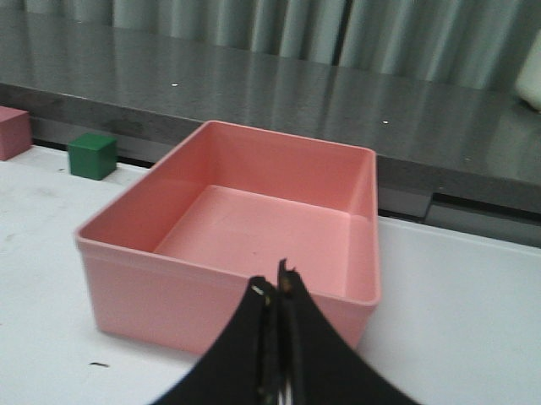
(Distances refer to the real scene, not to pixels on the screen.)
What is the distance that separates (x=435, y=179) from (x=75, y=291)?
0.473m

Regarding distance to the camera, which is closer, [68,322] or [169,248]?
[68,322]

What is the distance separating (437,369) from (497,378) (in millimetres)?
56

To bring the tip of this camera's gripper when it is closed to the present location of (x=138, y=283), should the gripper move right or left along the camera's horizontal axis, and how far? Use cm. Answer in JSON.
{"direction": "left", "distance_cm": 10.7}

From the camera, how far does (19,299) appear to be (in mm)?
397

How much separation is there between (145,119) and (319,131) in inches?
10.29

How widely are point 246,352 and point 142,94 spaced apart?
66.4cm

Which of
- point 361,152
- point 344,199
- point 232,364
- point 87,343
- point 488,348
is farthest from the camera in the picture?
point 344,199

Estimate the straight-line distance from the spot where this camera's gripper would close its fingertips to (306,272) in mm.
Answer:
371

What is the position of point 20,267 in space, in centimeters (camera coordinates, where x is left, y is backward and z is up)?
(25.7, -43.7, -7.7)

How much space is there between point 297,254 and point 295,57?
825mm

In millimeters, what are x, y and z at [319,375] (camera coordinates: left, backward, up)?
(-8, -68, -30)

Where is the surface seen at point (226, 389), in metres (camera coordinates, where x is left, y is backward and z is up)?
(0.006, -0.064, -0.030)

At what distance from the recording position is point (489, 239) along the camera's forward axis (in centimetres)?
60.3

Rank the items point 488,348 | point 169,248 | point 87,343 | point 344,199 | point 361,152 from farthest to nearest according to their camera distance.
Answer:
point 344,199 → point 361,152 → point 169,248 → point 488,348 → point 87,343

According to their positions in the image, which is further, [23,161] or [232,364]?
[23,161]

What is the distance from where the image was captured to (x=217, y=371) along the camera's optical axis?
0.229 feet

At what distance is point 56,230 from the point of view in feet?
1.633

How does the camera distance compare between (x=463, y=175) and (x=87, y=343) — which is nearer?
(x=87, y=343)

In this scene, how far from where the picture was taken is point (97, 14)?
1226 millimetres

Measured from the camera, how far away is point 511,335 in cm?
43.8

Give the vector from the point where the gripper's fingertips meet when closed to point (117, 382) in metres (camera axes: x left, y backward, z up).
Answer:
(0.123, -0.220, -0.120)

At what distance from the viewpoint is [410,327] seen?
42.8 cm

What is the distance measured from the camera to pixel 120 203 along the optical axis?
0.390 m

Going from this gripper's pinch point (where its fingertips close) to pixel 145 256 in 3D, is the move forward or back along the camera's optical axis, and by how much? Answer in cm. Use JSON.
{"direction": "forward", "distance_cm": 20.0}

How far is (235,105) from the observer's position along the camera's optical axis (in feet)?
2.271

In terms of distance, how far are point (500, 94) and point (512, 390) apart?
88.1cm
